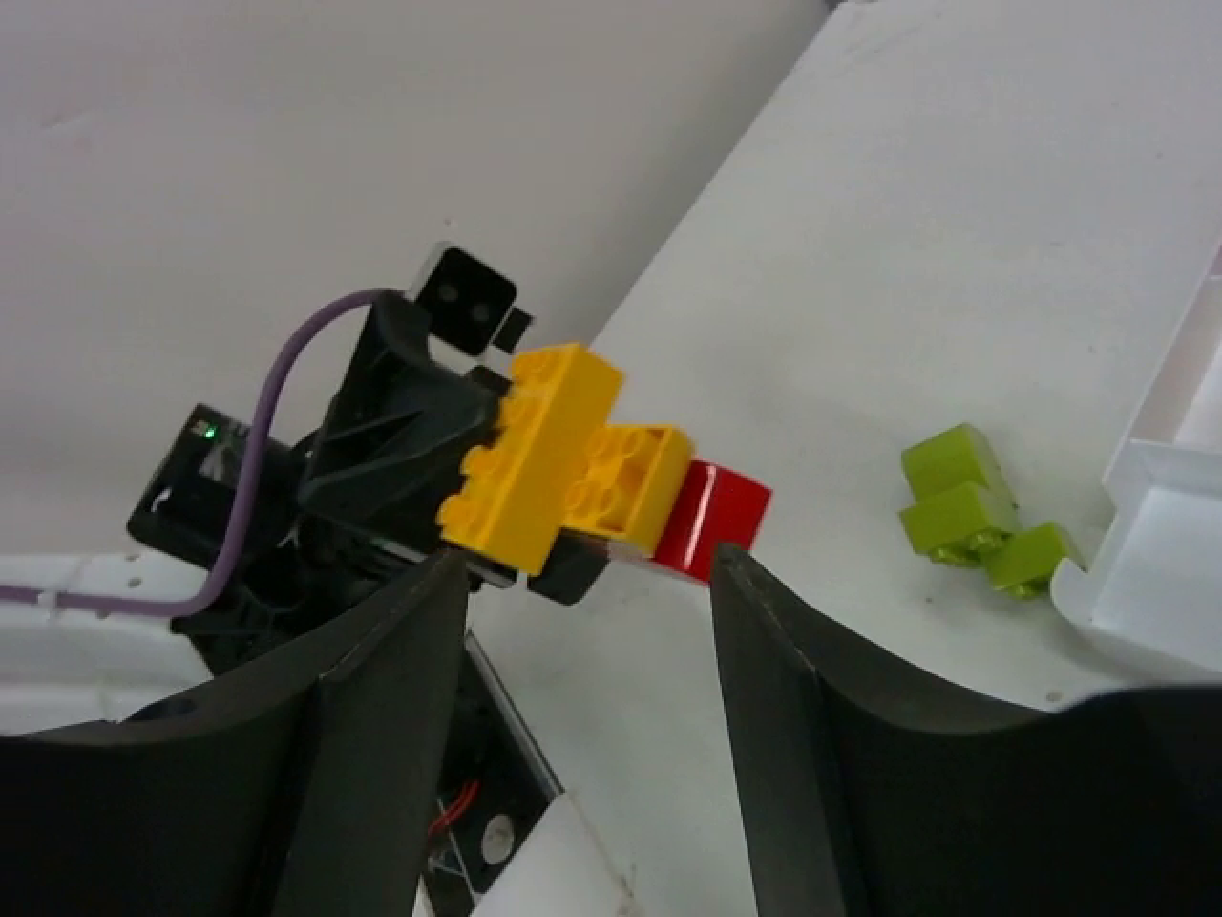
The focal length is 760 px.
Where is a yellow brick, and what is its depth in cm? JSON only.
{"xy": [506, 511], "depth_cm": 20.5}
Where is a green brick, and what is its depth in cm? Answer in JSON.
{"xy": [965, 524], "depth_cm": 29.3}
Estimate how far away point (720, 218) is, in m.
0.695
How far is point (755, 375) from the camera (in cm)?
53.9
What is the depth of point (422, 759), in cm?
11.6
